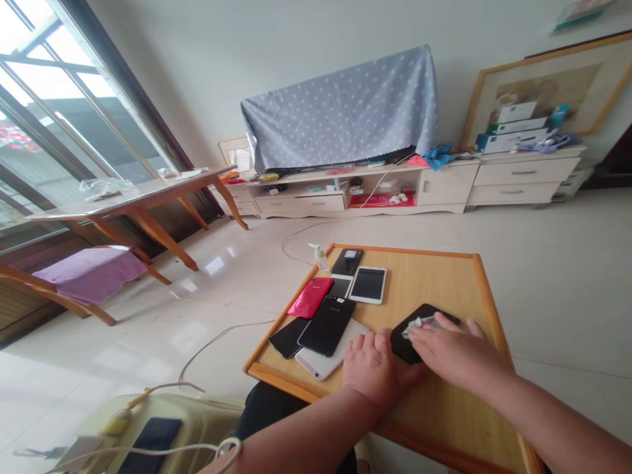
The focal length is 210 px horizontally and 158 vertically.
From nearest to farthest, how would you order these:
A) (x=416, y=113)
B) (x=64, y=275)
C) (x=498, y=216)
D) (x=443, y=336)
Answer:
(x=443, y=336)
(x=64, y=275)
(x=416, y=113)
(x=498, y=216)

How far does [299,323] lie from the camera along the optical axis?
47.0 centimetres

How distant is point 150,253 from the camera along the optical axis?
219.5 cm

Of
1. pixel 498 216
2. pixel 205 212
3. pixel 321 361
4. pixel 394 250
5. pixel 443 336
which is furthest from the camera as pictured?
pixel 205 212

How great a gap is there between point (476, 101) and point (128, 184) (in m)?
2.632

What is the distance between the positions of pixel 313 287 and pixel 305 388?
27.3cm

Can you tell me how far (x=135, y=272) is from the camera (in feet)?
4.269

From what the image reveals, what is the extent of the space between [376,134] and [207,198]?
206.7 centimetres

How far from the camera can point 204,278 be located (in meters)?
1.677

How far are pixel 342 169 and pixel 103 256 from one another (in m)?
1.916

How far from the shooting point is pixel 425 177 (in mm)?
1620

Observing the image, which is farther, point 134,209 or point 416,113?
point 416,113

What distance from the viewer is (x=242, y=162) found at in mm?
4608

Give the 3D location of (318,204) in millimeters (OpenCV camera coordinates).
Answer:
(14, -380, 1893)

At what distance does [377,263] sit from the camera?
25.05 inches

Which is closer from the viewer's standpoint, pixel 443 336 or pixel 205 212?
pixel 443 336

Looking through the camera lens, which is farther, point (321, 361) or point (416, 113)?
point (416, 113)

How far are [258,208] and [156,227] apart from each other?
3.350 feet

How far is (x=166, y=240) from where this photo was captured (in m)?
1.488

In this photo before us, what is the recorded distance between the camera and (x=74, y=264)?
4.073 ft

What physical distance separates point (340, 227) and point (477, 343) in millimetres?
1546

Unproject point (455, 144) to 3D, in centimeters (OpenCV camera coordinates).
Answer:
(107.2, -94.8, 172.4)

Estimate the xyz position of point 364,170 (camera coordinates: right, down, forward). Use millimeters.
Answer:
(398, -722, 1787)
